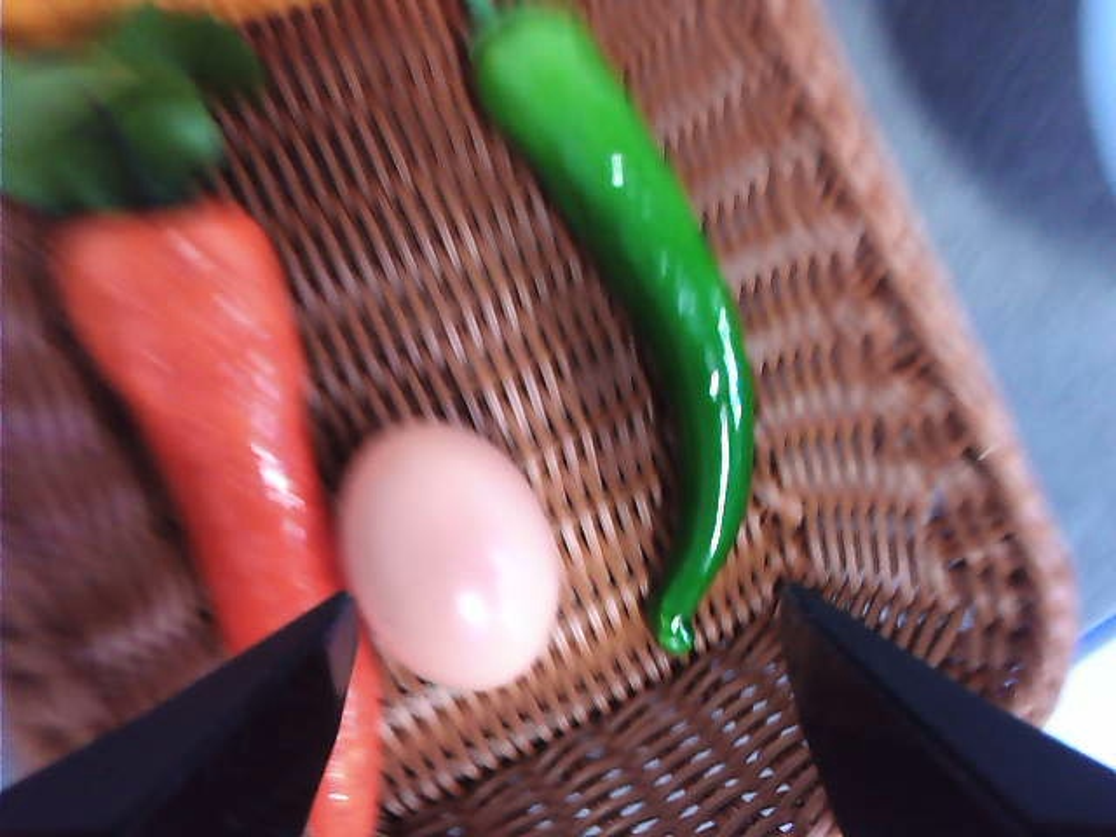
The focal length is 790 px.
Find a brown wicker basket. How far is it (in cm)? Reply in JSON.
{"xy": [450, 304], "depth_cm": 20.6}
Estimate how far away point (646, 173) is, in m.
0.185
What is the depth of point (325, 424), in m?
0.194
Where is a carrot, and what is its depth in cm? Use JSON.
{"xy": [176, 300], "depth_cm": 15.5}
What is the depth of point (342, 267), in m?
0.196
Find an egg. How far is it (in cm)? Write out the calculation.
Pixel: (450, 565)
Opposite edges: (390, 429), (507, 680)
Span in the image = √((507 - 390)² + (680 - 429)²) = 277 px
True span ≈ 6.1 cm
Depth = focal length × true span / span in the image = 790 × 6.1 / 277 = 17.4 cm
